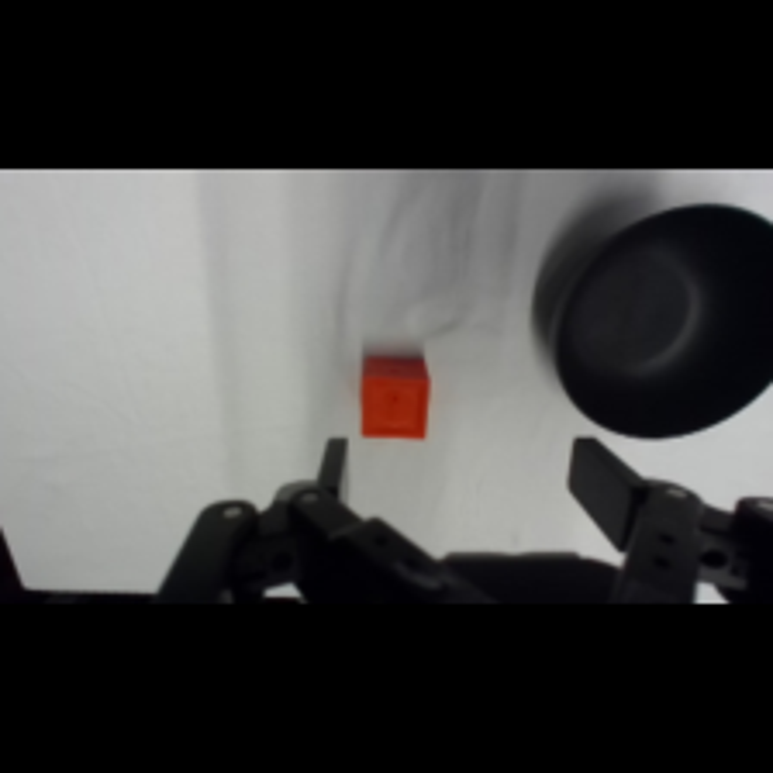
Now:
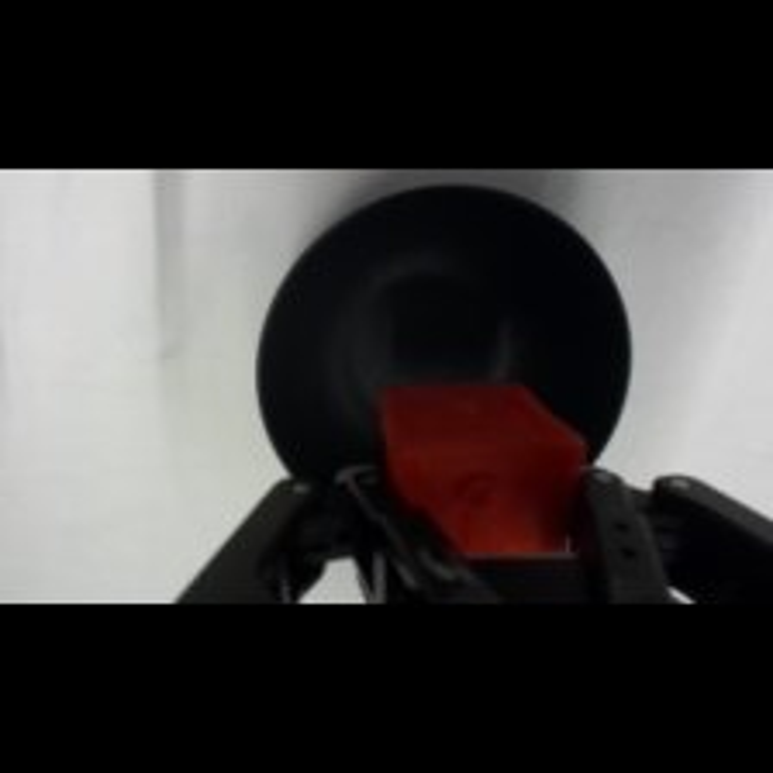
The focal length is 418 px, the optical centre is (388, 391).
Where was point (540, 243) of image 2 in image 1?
[735, 233]
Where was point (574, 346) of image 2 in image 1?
[750, 300]
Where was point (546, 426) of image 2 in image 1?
on the gripper
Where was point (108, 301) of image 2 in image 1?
[413, 294]
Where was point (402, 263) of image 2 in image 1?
[619, 253]
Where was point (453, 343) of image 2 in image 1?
[650, 305]
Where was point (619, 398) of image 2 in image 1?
out of view
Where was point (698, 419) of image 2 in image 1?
out of view
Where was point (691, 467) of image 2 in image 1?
out of view
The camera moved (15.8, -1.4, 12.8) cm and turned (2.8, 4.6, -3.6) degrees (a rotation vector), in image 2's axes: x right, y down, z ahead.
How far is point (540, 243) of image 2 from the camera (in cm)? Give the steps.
Match in image 1: (735, 233)
Lens distortion: small
Corrected for the turn = (735, 233) rotated by (-2.8, -4.6, 3.6) degrees = (685, 284)
Shift in x = 685 - 540 = 145 px
Pixels from centre = 685 - 388 = 297 px
Depth = (focal length * move right - pixels from centre * move ahead) / shift = (418 * 15.8 - 297 * 12.8) / 145 = (6604.4 - 3801.6) / 145 = 2802.8 / 145 = 19.3 cm
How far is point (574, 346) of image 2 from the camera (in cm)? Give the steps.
Match in image 1: (750, 300)
Lens distortion: small
Corrected for the turn = (750, 300) rotated by (-2.8, -4.6, 3.6) degrees = (696, 346)
Shift in x = 696 - 574 = 122 px
Pixels from centre = 696 - 388 = 308 px
Depth = (focal length * move right - pixels from centre * move ahead) / shift = (418 * 15.8 - 308 * 12.8) / 122 = (6604.4 - 3942.4) / 122 = 2662 / 122 = 21.8 cm
